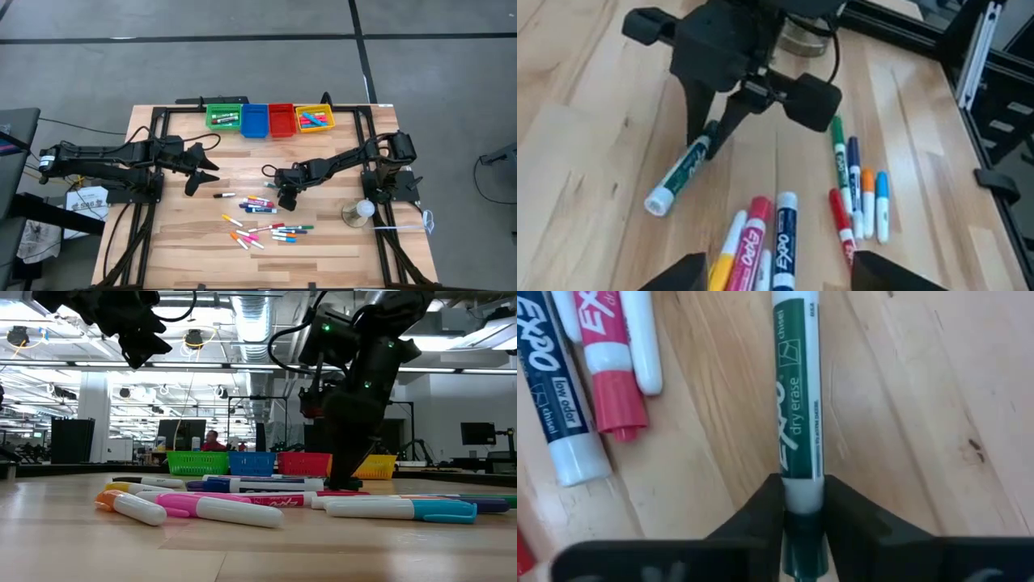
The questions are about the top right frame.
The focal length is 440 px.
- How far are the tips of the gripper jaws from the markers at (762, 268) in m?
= 0.231
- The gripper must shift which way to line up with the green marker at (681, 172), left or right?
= left
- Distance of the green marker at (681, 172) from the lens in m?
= 0.353
